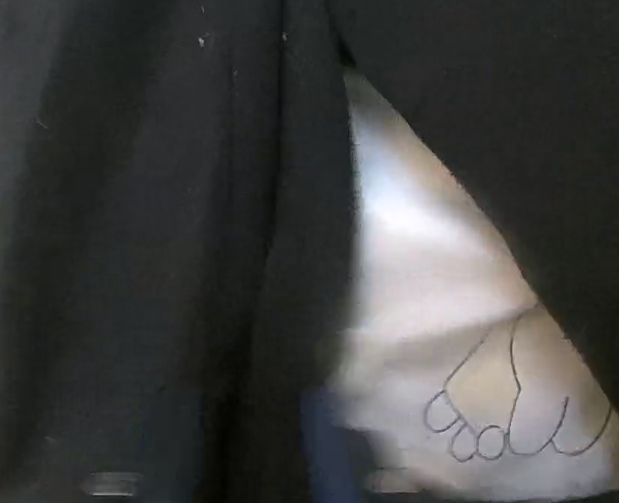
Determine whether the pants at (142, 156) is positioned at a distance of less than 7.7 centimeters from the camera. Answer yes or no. No.
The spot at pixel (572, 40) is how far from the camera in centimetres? ~6.9 centimeters.
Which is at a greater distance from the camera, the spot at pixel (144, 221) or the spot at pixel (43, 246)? The spot at pixel (43, 246).
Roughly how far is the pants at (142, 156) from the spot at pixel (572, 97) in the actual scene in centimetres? ~11.7 centimeters.
